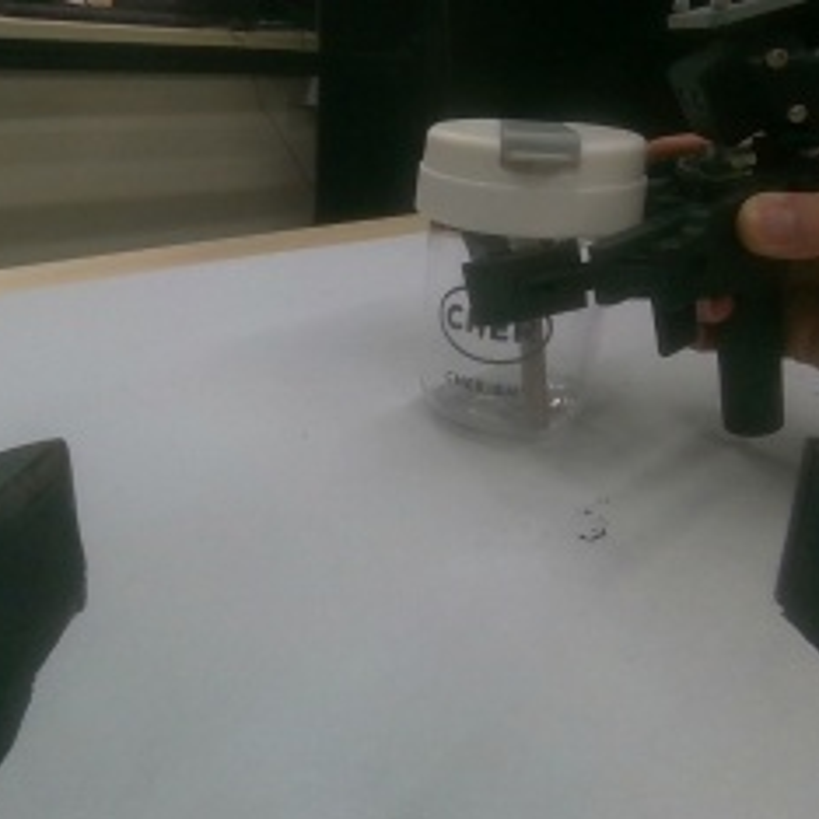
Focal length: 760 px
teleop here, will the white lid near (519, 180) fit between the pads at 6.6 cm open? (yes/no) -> yes
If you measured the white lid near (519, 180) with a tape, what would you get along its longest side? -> 7.7 cm
